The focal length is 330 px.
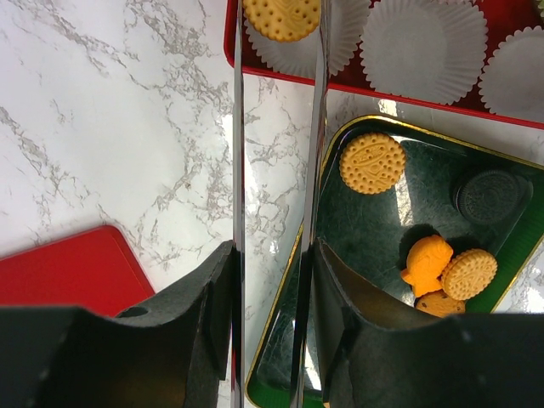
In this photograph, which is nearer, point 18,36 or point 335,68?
point 335,68

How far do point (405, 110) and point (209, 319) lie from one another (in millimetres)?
222

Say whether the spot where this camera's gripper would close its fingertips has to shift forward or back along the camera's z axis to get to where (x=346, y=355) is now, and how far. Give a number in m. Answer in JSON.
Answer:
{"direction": "back", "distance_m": 0.077}

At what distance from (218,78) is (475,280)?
26.4cm

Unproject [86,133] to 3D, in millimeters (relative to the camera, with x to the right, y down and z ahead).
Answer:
(-157, -59, 272)

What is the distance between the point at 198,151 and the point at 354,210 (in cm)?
13.7

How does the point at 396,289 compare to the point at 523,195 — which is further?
the point at 396,289

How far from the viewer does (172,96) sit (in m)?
0.257

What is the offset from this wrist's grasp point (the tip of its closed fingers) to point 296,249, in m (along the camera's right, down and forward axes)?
(0.018, 0.019, 0.131)

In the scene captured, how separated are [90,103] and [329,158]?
0.635 feet

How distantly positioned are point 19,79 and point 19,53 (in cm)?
2.0

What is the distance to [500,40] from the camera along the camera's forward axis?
207mm

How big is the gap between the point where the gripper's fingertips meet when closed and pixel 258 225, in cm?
14.5

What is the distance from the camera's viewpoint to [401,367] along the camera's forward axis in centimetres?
4.9

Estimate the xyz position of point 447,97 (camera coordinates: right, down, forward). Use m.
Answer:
(0.112, -0.071, 0.217)

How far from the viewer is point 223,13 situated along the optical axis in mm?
233

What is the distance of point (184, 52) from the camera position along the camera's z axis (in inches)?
9.62

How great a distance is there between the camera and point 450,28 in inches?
8.13

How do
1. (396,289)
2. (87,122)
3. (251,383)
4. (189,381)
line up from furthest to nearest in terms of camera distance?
(251,383) → (396,289) → (87,122) → (189,381)

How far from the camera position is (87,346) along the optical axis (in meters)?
0.037

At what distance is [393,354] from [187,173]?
0.832 feet

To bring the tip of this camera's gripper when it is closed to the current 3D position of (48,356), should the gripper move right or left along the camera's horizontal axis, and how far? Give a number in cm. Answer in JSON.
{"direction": "left", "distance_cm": 2.0}

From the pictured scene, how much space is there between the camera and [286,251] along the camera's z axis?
0.301 m

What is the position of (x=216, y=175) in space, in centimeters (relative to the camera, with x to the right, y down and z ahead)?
(-5.0, -2.5, 27.9)

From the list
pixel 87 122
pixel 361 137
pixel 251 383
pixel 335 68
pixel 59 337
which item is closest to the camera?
pixel 59 337

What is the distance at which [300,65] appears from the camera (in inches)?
8.63

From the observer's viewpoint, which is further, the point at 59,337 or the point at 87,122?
the point at 87,122
